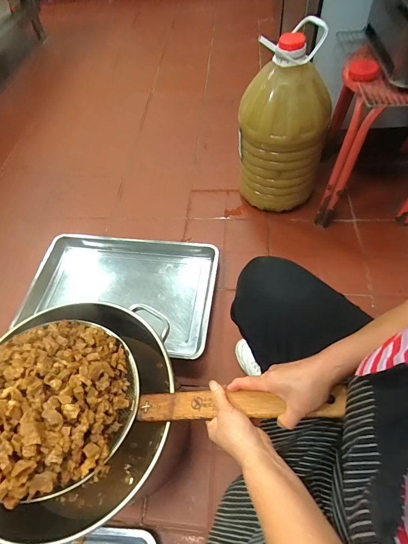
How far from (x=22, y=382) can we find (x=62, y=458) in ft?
0.41

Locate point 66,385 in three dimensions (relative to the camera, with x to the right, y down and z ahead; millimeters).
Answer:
(-211, 174, 468)

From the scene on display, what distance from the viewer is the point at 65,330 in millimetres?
543

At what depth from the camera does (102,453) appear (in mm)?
422

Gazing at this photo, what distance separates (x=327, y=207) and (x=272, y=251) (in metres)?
0.23

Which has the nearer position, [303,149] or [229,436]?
[229,436]

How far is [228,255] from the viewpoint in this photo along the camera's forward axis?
41.46 inches

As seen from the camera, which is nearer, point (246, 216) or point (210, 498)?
point (210, 498)

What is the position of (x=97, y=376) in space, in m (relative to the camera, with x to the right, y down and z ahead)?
(-0.168, 0.165, 0.482)

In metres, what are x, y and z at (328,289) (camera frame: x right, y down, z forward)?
(0.214, 0.029, 0.527)

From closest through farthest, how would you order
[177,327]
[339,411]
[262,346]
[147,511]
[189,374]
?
[339,411]
[262,346]
[147,511]
[189,374]
[177,327]

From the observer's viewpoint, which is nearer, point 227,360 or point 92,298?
point 227,360

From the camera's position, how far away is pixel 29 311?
105.1cm

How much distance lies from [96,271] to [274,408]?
2.718 ft

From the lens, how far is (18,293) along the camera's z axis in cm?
130.2

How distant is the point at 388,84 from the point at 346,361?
2.439 ft

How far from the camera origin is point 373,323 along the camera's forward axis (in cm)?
39.9

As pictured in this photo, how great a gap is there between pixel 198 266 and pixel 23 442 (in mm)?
715

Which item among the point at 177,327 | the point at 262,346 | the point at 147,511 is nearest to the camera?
the point at 262,346

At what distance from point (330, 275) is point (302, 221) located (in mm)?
238

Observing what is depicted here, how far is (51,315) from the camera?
1.980 feet

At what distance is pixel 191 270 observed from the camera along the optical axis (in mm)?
1024

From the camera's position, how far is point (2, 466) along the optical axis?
0.38m
